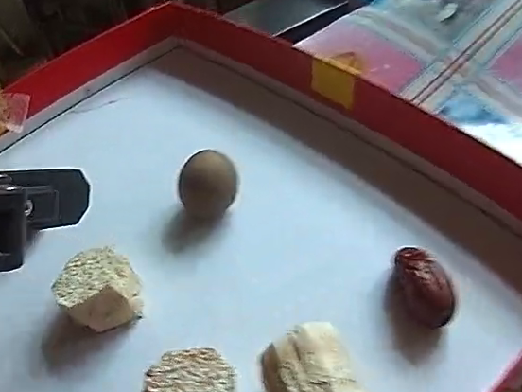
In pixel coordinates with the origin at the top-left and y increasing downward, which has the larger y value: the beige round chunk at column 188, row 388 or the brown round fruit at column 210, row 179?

The beige round chunk

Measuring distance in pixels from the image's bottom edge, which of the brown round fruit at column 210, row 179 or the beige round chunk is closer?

The beige round chunk

